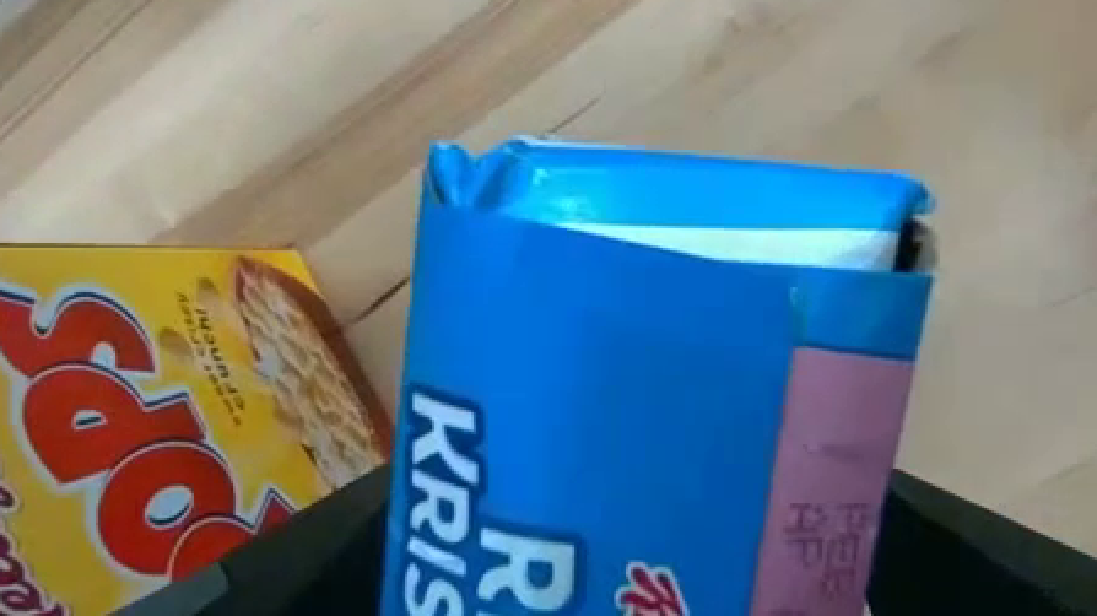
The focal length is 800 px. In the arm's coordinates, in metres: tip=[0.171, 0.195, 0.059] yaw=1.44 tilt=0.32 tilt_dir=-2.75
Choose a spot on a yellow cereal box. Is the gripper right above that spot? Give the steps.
Yellow cereal box: at (79, 408)
Spot straight below the gripper: (645, 501)
Error right in the picture ≈ -0.074 m
Error up in the picture ≈ 0.015 m
Picture right, in the arm's axes = (cos(yaw), sin(yaw)) = (cos(1.44), sin(1.44)) = (0.130, 0.991)
Picture up, in the arm's axes = (-sin(yaw), cos(yaw)) = (-0.991, 0.130)
Move = error right · picture right + error up · picture up = -0.074 · (0.130, 0.991) + 0.015 · (-0.991, 0.130) = (-0.024, -0.071) m
Goal = tip + move = (0.171, 0.195) + (-0.024, -0.071) = (0.147, 0.124) m
Length of the move = √((-0.024)² + (-0.071)²) = 0.075 m
Lined up (within 0.02 m)? 0.075 ≥ 0.02, so no
